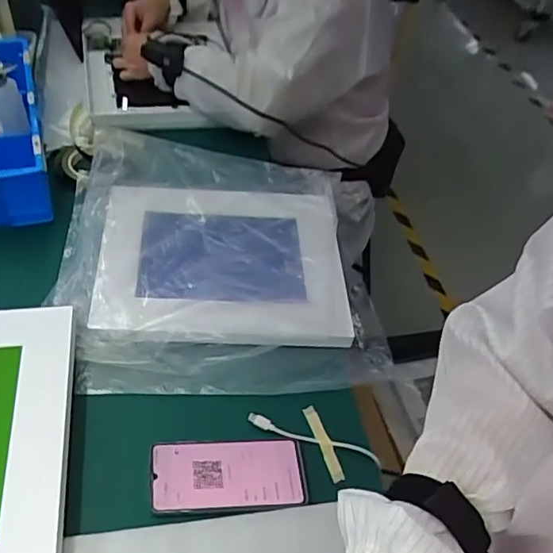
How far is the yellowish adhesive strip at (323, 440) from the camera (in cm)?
57.2
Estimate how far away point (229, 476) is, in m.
0.536
